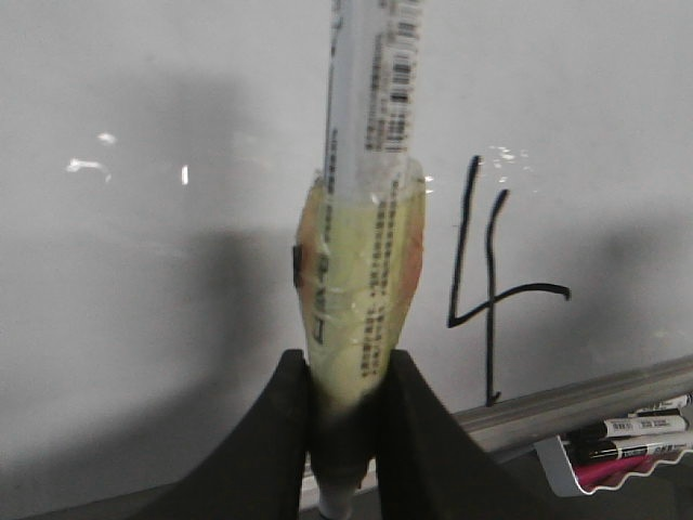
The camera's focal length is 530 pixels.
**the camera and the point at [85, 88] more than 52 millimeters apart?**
yes

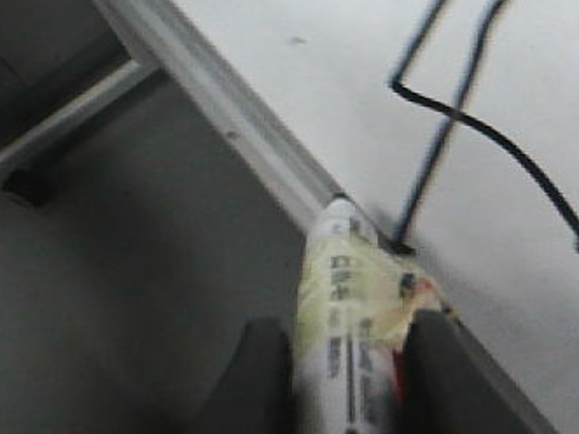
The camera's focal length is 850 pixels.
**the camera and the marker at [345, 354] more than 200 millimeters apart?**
no

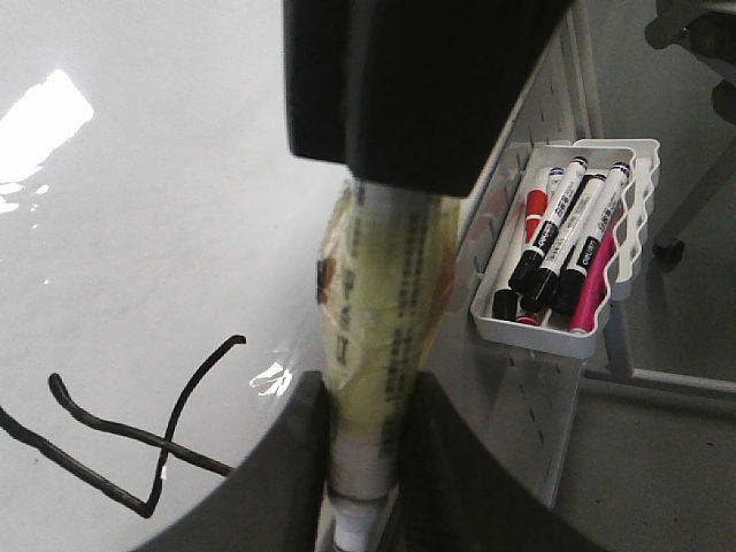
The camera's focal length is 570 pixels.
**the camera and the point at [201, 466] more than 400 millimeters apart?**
no

